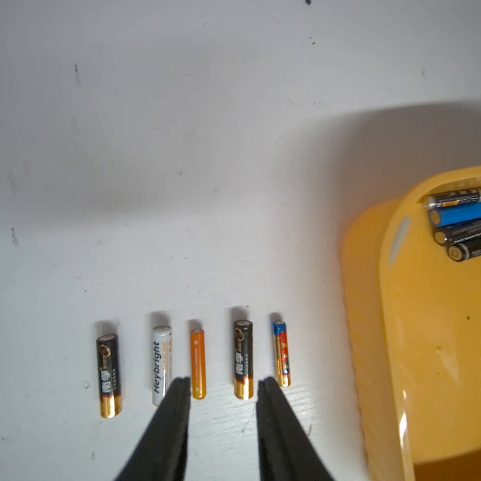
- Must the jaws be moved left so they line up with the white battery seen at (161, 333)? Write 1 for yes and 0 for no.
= 1
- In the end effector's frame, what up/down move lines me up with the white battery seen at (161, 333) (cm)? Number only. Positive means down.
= 5.1
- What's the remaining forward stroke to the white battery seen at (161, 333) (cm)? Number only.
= 7.5
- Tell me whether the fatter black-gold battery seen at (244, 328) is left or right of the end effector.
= right
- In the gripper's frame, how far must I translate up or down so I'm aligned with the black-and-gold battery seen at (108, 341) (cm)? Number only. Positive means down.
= 5.4
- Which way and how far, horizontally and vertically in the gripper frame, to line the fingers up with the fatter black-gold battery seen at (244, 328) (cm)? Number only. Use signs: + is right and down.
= 1.2, 5.2
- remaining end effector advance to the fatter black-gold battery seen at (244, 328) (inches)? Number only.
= 3.2
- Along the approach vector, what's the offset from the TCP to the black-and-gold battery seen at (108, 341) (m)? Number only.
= 0.070
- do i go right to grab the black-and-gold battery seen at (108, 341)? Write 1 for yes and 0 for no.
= 0
